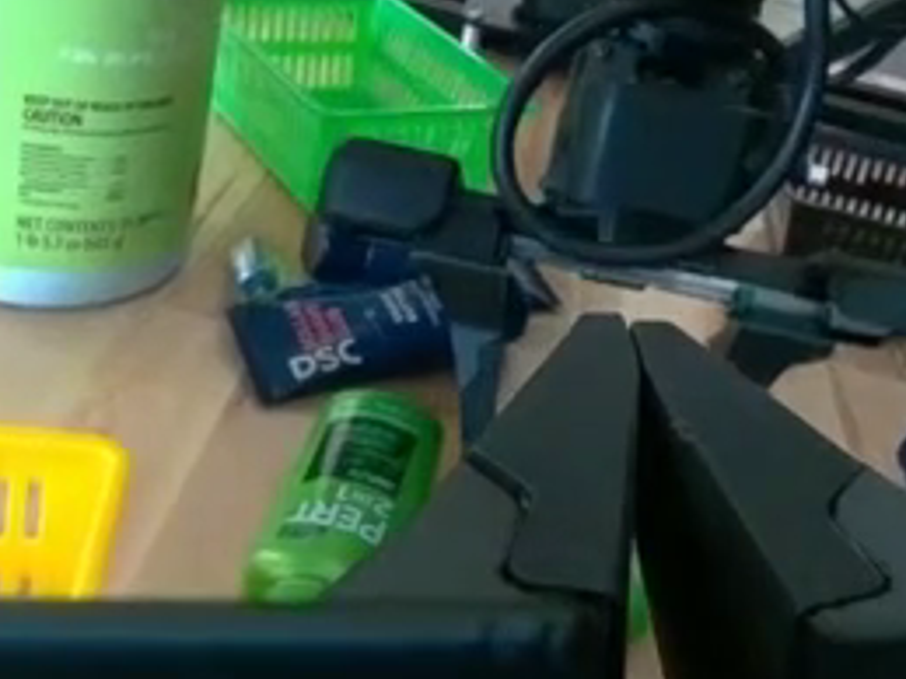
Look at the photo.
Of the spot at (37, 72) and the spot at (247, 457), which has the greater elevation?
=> Of the spot at (37, 72) and the spot at (247, 457), the spot at (37, 72) is higher.
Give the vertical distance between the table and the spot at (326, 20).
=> Measured up from the table, the spot at (326, 20) is at 1.2 in.
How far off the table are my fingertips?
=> To bring its tips level with the table, the hand must descend 7.3 in.
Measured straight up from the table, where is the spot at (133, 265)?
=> The spot at (133, 265) is 0.6 in above the table.
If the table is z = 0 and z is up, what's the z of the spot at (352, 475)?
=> The spot at (352, 475) is 1.1 in above the table.
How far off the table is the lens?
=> The lens's height over the table is 9.7 in.
